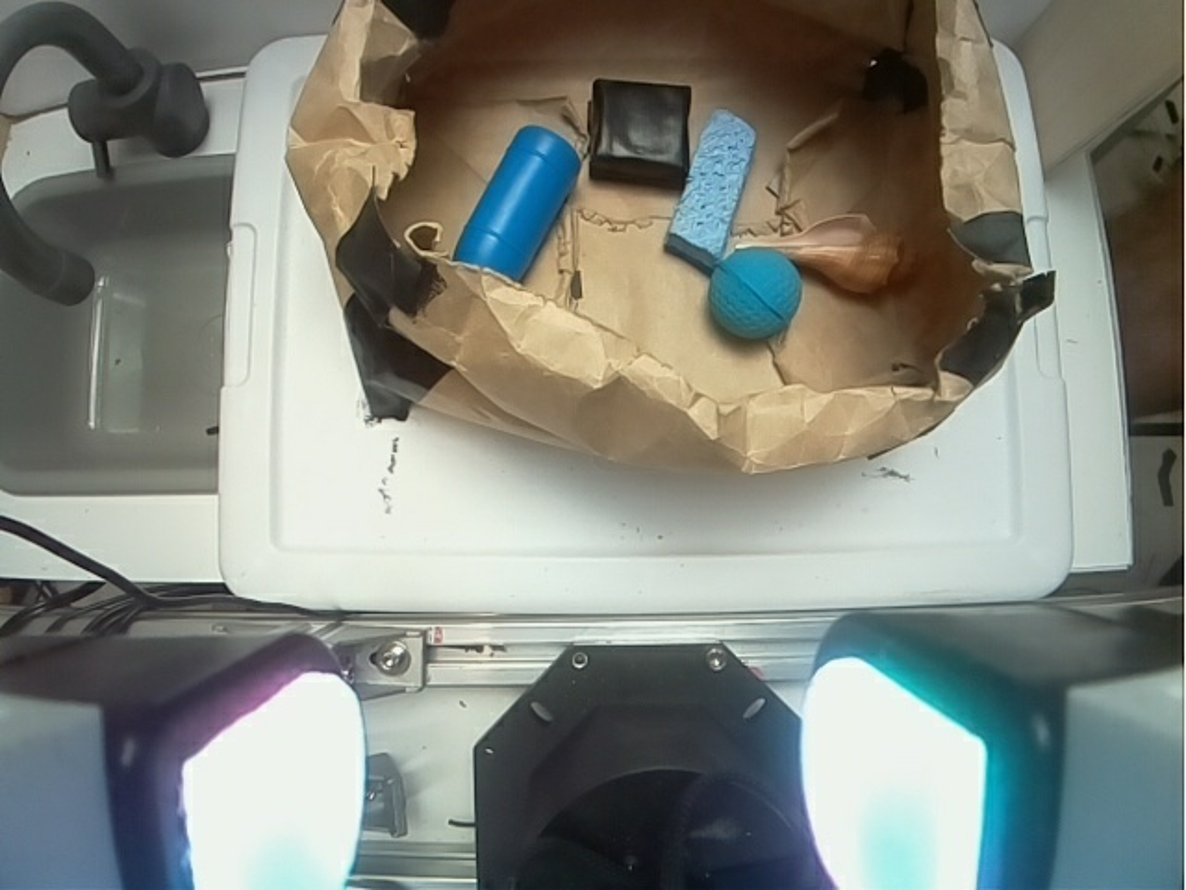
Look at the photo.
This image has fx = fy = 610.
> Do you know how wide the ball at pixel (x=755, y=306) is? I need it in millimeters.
roughly 40 mm
